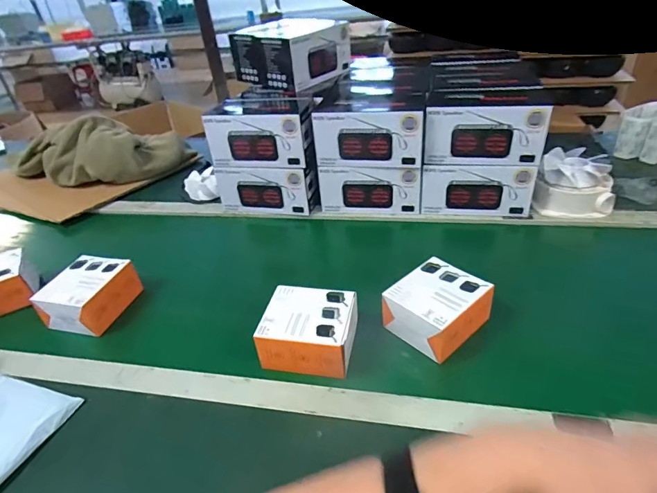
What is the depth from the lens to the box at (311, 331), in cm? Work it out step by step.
Edges: (253, 333), (355, 332)
Physical span parallel to the image plane ≈ 13.5 cm
Apparent span = √((355 - 253)² + (333 - 332)²) = 102 px
Focal length ≈ 410 px
Distance = focal length × physical span / apparent span = 410 × 13.5 / 102 = 54.3 cm
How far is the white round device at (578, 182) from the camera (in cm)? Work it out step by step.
Edges: (533, 196), (615, 196)
Physical span parallel to the image plane ≈ 15.3 cm
Apparent span = 615 - 533 = 82 px
Distance = focal length × physical span / apparent span = 410 × 15.3 / 82 = 76.5 cm
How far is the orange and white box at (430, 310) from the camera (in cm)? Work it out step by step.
Edges: (399, 280), (476, 331)
Physical span parallel to the image plane ≈ 12.5 cm
Apparent span = √((476 - 399)² + (331 - 280)²) = 92 px
Distance = focal length × physical span / apparent span = 410 × 12.5 / 92 = 55.7 cm
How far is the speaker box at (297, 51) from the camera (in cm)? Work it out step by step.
Edges: (231, 56), (351, 56)
Physical span parallel to the image plane ≈ 26.3 cm
Apparent span = 351 - 231 = 120 px
Distance = focal length × physical span / apparent span = 410 × 26.3 / 120 = 89.9 cm
